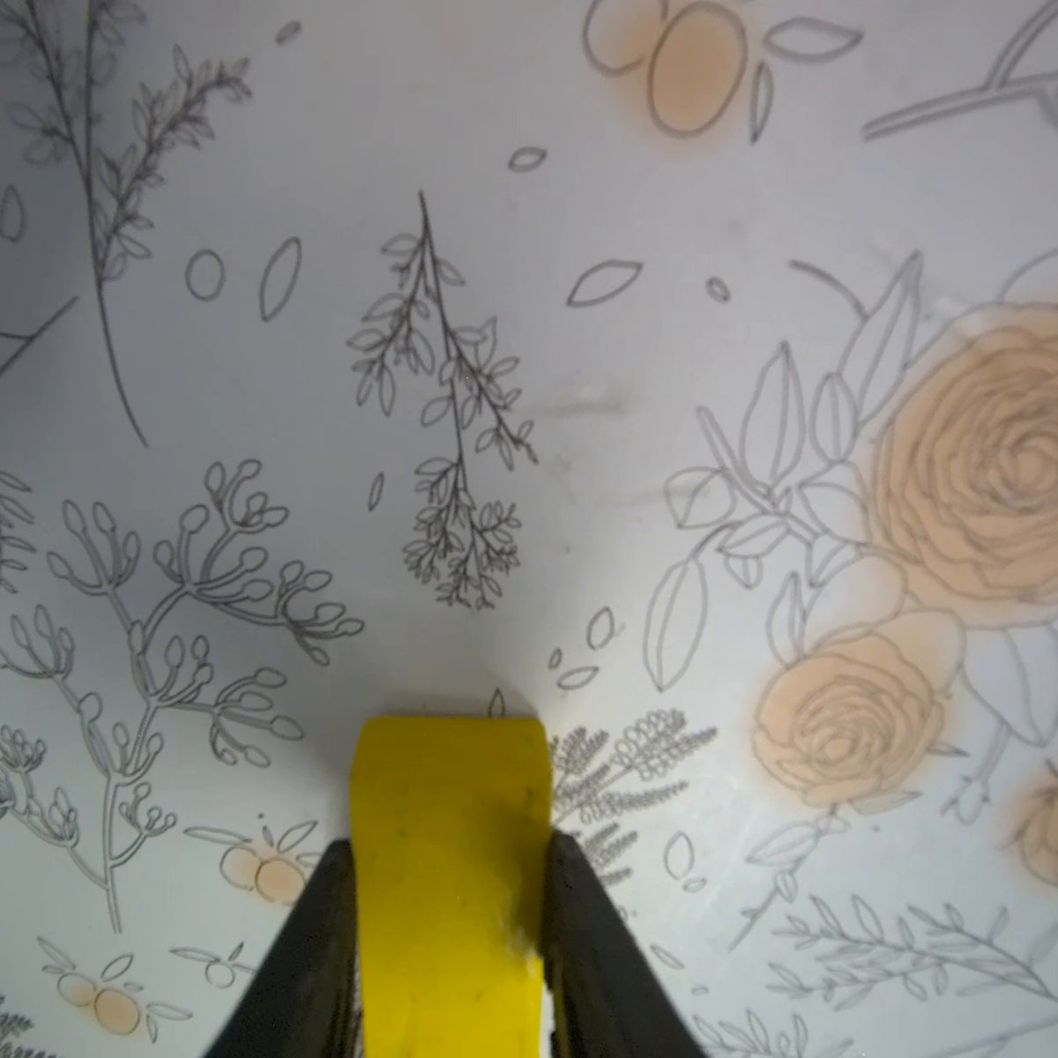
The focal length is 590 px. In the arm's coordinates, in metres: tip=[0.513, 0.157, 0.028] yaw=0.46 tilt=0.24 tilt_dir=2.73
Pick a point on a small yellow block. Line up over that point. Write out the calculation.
Small yellow block: pixel (450, 784)
Where the gripper would land: (448, 871)
Offset right in the picture ~ 0.001 m
Offset up in the picture ~ 0.017 m
Picture right, in the arm's axes = (cos(yaw), sin(yaw)) = (cos(0.46), sin(0.46)) = (0.896, 0.444)
Picture up, in the arm's axes = (-sin(yaw), cos(yaw)) = (-0.444, 0.896)
Move = offset right * picture right + offset up * picture up = 0.001 * (0.896, 0.444) + 0.017 * (-0.444, 0.896) = (-0.007, 0.016) m
Goal = tip + move = (0.513, 0.157) + (-0.007, 0.016) = (0.506, 0.173) m
Length of the move = sqrt((-0.007)**2 + 0.016**2) = 0.017 m
Lined up already (within 0.02 m)? 0.017 < 0.02, so yes
